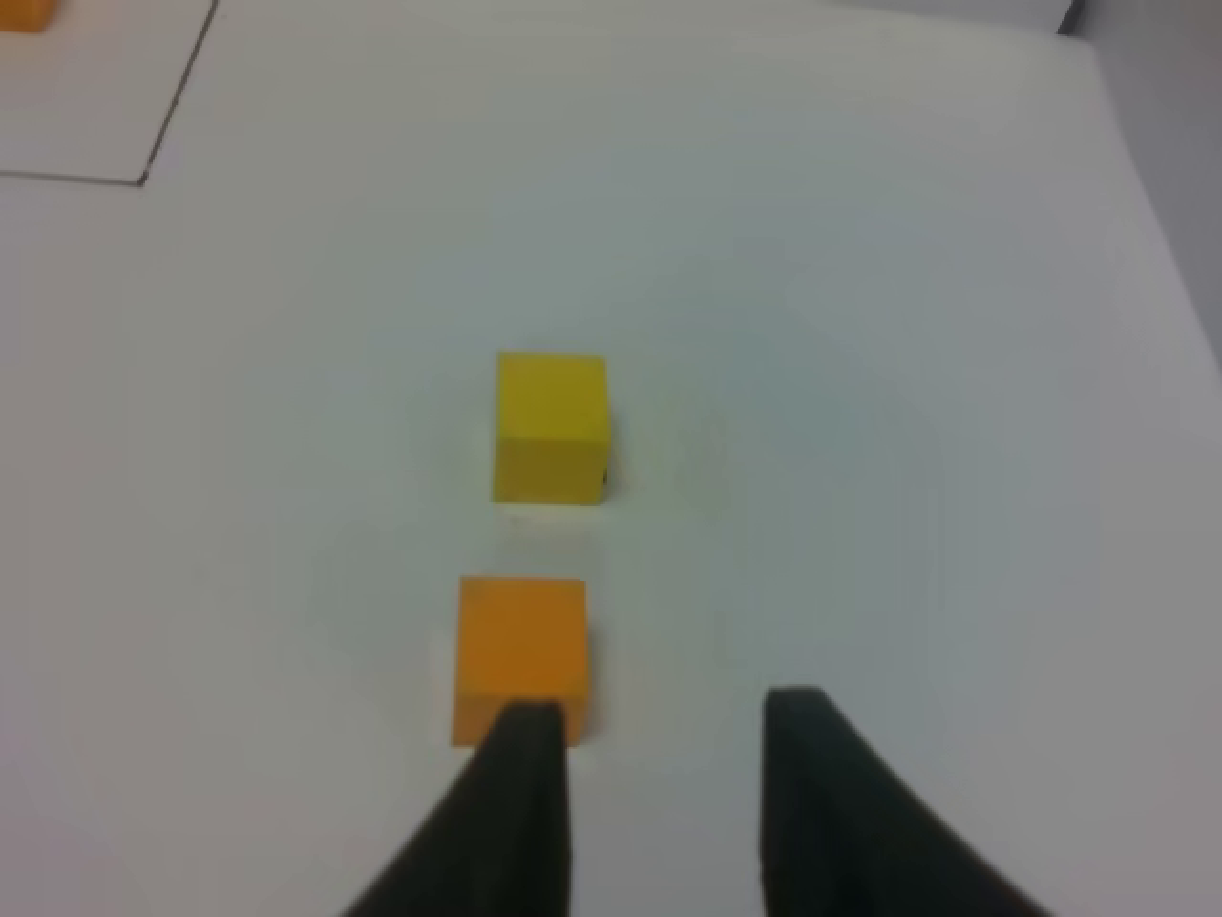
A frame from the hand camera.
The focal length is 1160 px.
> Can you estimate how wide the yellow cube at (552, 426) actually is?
~4.0 cm
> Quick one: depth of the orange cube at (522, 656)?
~35.3 cm
